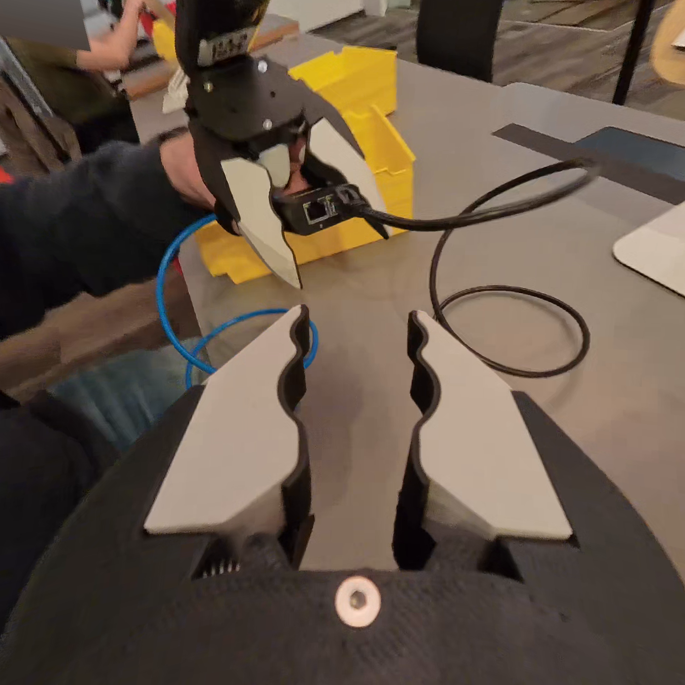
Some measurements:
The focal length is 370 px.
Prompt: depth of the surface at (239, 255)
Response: 50.1 centimetres.

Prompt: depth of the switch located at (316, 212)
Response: 24.2 centimetres.

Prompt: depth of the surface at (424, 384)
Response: 10.2 centimetres.

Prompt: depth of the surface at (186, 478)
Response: 7.1 centimetres.

